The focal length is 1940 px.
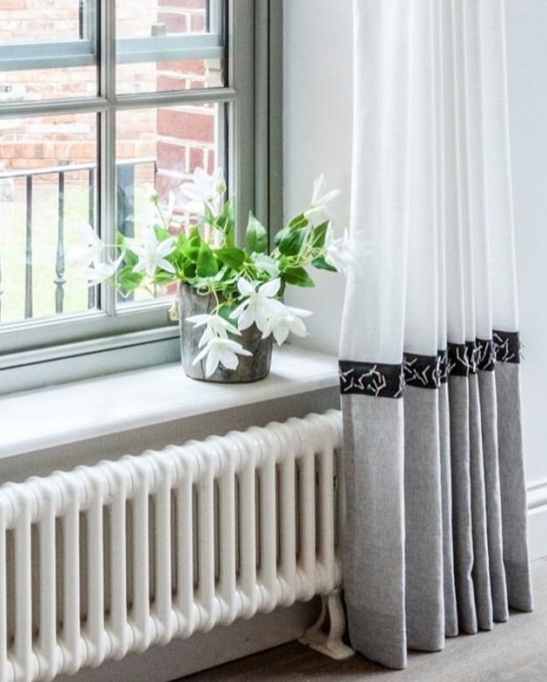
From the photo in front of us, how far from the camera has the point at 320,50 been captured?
13.5 ft

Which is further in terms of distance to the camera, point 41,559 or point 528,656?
point 528,656

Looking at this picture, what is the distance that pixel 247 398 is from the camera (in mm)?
3816

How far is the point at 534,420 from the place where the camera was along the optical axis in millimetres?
4685

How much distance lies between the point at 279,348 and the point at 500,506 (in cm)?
60

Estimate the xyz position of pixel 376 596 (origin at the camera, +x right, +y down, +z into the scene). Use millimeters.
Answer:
(208, 516, 3931)

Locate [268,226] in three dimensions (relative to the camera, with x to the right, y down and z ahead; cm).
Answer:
(-1, -25, 427)

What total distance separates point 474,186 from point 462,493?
0.64m

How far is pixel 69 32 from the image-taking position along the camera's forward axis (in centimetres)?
374

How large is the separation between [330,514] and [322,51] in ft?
3.20

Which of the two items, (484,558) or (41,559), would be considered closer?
(41,559)

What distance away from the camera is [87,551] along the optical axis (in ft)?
11.7

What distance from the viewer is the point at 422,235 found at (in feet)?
12.6

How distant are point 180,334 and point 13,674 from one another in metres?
0.92

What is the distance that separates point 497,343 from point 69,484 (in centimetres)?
123

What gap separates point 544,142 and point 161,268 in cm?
114

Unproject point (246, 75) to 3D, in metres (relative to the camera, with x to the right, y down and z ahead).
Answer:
(-0.06, -0.57, 4.15)

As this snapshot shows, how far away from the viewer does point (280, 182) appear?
14.0 feet

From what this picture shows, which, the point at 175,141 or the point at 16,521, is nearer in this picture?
the point at 16,521

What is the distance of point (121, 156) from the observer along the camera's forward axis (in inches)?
154

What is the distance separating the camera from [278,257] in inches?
154
